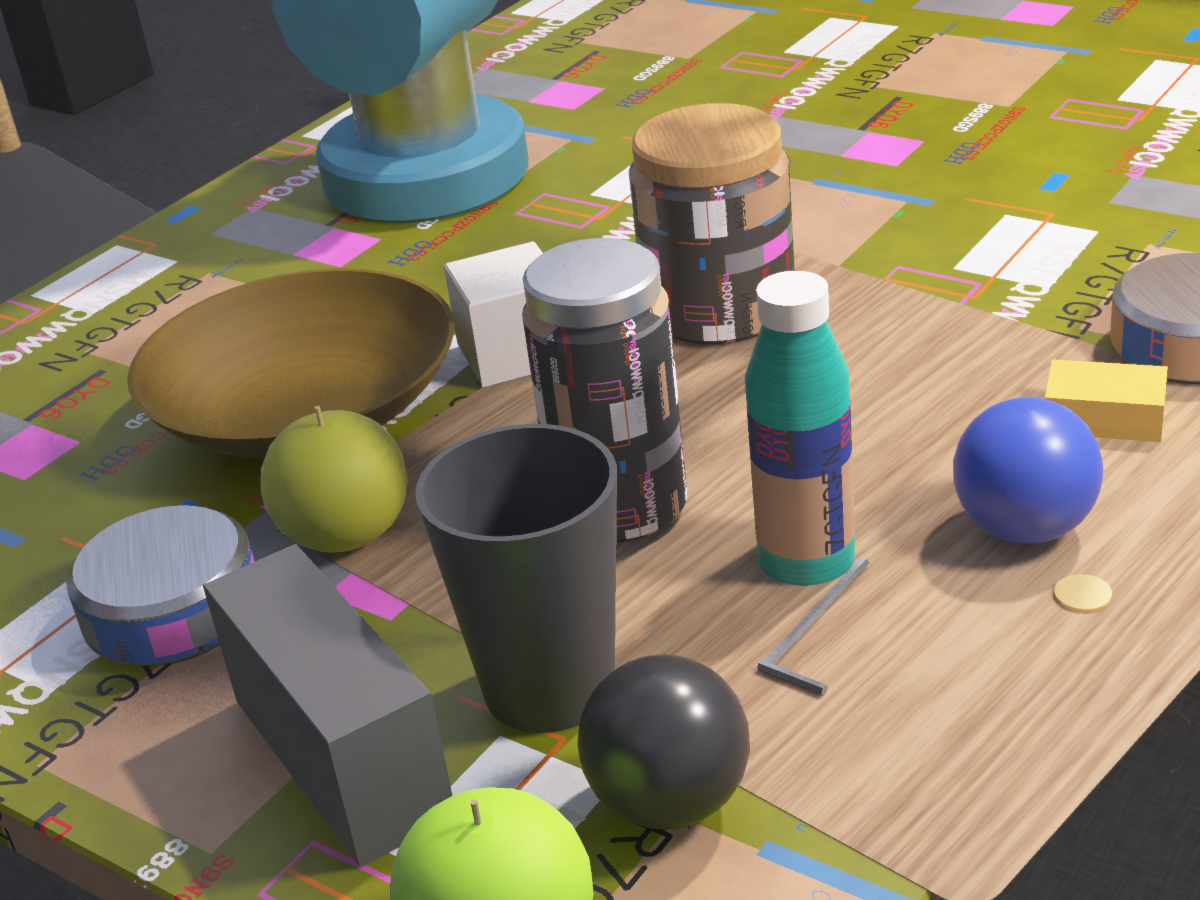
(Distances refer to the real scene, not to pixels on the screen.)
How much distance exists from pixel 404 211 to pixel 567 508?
18.09 inches

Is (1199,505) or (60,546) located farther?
(60,546)

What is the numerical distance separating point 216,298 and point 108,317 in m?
0.119

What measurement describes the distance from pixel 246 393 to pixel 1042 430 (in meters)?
0.450

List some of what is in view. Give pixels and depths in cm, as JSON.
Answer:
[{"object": "hex key", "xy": [801, 629], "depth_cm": 77.8}, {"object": "bottle", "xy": [800, 435], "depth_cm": 76.3}]

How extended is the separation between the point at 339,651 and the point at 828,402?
0.759ft

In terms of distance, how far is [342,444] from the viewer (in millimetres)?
835

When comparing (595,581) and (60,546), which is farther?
(60,546)

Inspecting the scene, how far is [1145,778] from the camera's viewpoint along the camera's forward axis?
63.54 inches

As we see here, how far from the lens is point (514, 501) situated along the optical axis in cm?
75.5

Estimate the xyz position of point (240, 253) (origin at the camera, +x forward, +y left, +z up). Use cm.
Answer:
(115.7, 23.5, 12.8)

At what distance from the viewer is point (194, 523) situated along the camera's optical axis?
84.2 centimetres

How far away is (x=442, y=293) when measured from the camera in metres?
1.081

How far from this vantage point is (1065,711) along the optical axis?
2.374ft

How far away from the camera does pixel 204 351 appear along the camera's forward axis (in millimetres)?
1007

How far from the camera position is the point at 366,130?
1.173m

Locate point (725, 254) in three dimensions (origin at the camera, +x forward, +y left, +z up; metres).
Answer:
(0.957, -0.068, 0.106)
